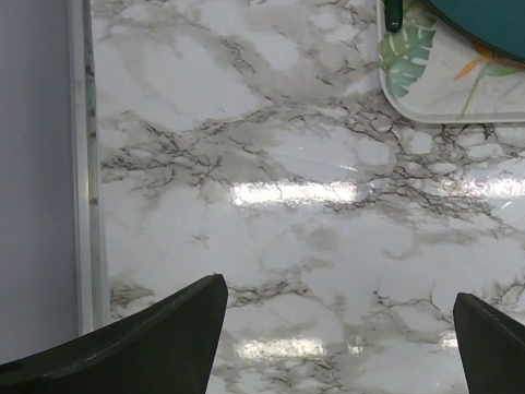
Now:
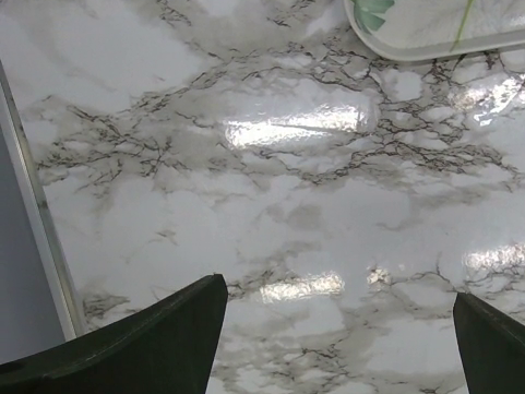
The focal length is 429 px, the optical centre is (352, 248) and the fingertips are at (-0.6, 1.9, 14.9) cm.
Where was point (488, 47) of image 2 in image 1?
[487, 121]
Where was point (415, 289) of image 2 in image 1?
[409, 313]
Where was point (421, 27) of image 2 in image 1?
[436, 100]
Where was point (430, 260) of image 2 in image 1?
[425, 288]
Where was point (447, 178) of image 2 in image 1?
[445, 220]
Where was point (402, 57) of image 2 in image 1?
[420, 119]
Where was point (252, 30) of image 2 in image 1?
[303, 84]
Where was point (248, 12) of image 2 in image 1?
[302, 70]
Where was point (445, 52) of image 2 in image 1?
[454, 120]
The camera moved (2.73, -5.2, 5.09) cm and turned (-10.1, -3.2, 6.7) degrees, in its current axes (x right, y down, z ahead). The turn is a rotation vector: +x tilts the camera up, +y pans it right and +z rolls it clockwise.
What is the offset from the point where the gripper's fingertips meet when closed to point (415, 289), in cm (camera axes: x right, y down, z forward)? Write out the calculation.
Match in image 1: (409, 313)
Lens distortion: small
Corrected for the turn = (409, 313) rotated by (10.1, 3.2, -6.7) degrees = (436, 229)
Parallax in y = 229 − 289 = -60 px
Pixels from centre = 229 − 248 = -19 px
Depth = (focal length × move down − pixels from centre × move ahead) ÷ parallax = (429 × (-5.2) − (-19) × 5.09) ÷ (-60) = (-2230.8 − (-96.71)) ÷ (-60) = -2134.09 ÷ (-60) = 35.6 cm
Right of the camera = (x − centre x) × depth ÷ focal length = (415 − 352) × 35.6 ÷ 429 = 5.2 cm
Down from the camera = (y − centre y) × depth ÷ focal length = (289 − 248) × 35.6 ÷ 429 = 3.4 cm
Offset = (right, down, depth) − fingertips = (5.2, 3.4, 35.6) − (-0.6, 1.9, 14.9) = (5.8, 1.5, 20.7) cm
Would the fingertips close on that exact spot? no
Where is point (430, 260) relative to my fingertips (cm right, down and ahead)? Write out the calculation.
Match in image 1: (425, 288)
Lens distortion: small
Corrected for the turn = (425, 288) rotated by (10.1, 3.2, -6.7) degrees = (450, 202)
Parallax in y = 202 − 260 = -58 px
Pixels from centre = 202 − 248 = -46 px
Depth = (focal length × move down − pixels from centre × move ahead) ÷ parallax = (429 × (-5.2) − (-46) × 5.09) ÷ (-58) = (-2230.8 − (-234.14)) ÷ (-58) = -1996.66 ÷ (-58) = 34.4 cm
Right of the camera = (x − centre x) × depth ÷ focal length = (430 − 352) × 34.4 ÷ 429 = 6.3 cm
Down from the camera = (y − centre y) × depth ÷ focal length = (260 − 248) × 34.4 ÷ 429 = 1.0 cm
Offset = (right, down, depth) − fingertips = (6.3, 1.0, 34.4) − (-0.6, 1.9, 14.9) = (6.9, -0.9, 19.5) cm
Would the fingertips close on that exact spot? no
